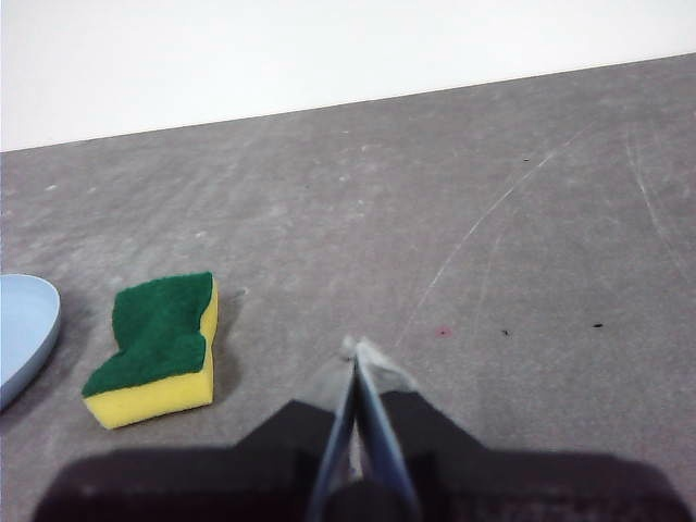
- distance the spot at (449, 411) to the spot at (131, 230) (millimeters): 394
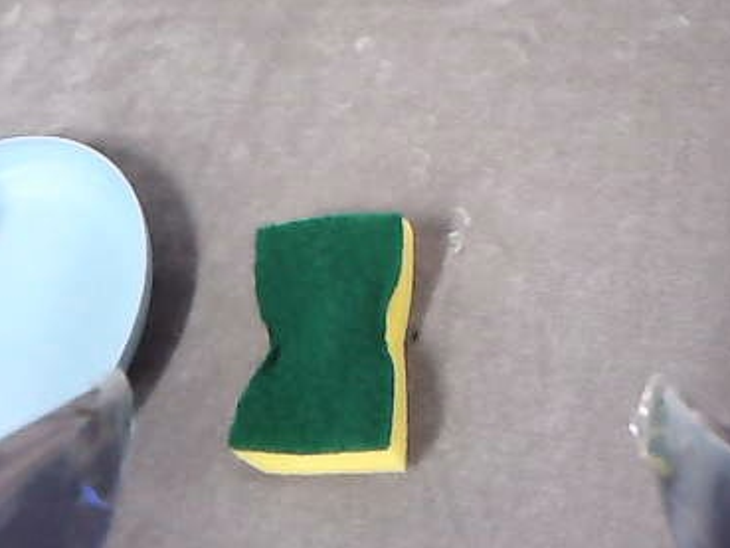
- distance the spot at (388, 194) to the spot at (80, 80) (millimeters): 221
